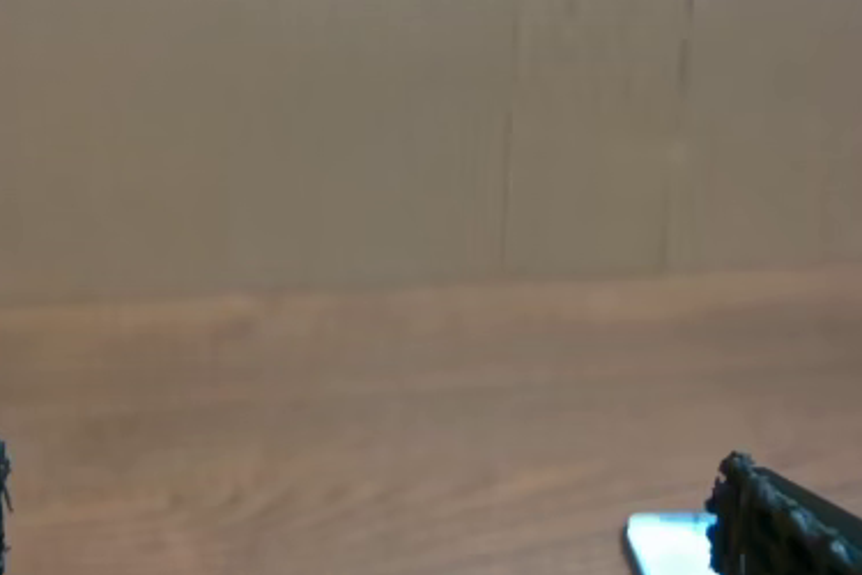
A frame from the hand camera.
- gripper tip distance to the phone located at (670,546): 13.4 inches
